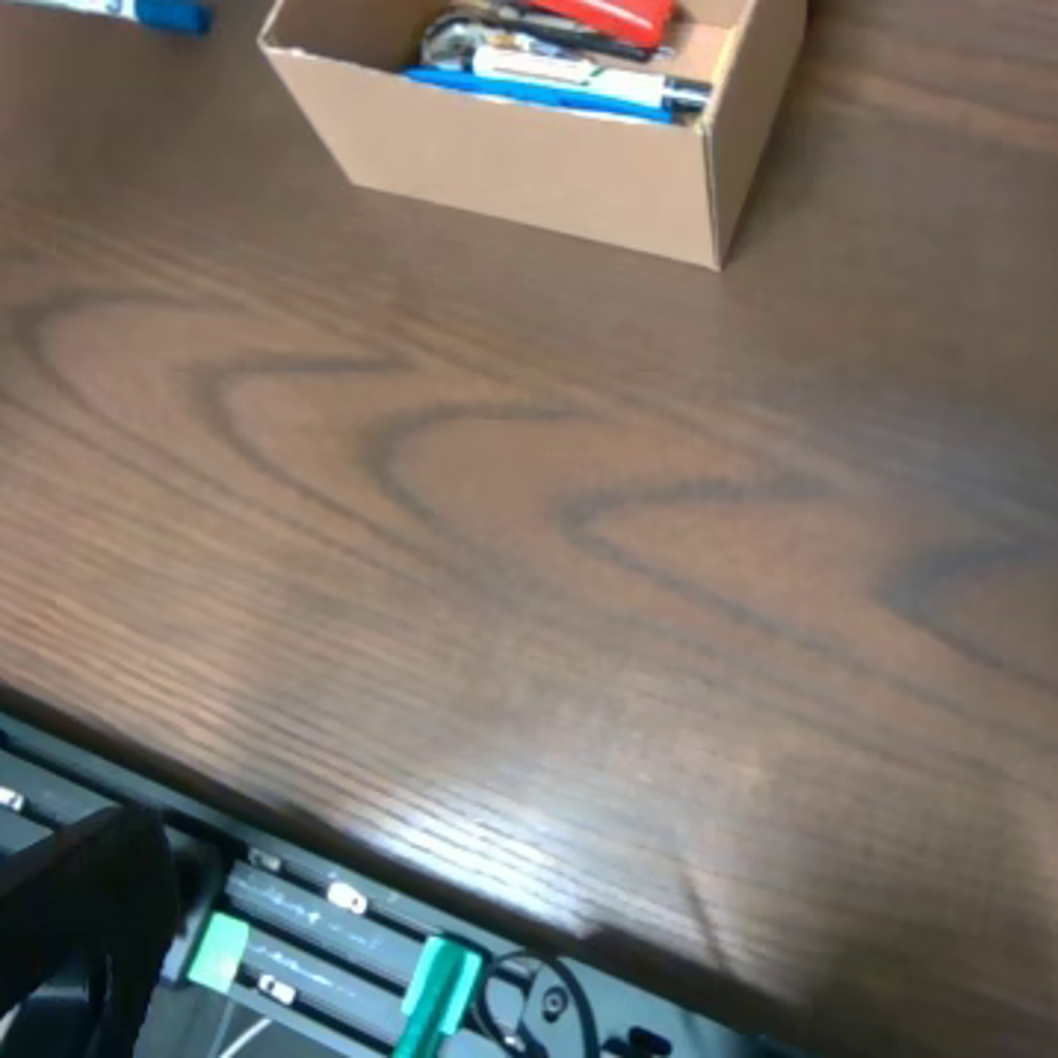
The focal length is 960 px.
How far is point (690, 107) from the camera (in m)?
0.448
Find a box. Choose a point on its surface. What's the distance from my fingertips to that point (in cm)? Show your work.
Where the fingertips would meet: pixel (613, 874), depth ~ 9.5 cm
Box: pixel (628, 184), depth ~ 38.9 cm
Ahead = object depth - fingertip depth = 38.9 - 9.5 = 29.4 cm
Right of the fingertips ~ 0.5 cm
Down from the fingertips ~ -17.2 cm
Distance = sqrt(ahead**2 + right**2 + down**2) = sqrt(29.4**2 + 0.5**2 + (-17.2)**2) = 34.1 cm
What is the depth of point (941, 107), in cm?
44.1
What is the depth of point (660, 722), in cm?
38.3
